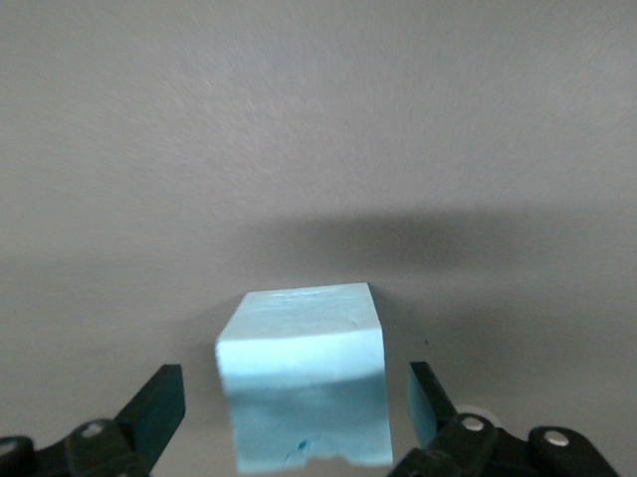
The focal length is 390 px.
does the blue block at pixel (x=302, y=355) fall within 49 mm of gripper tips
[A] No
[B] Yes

[B]

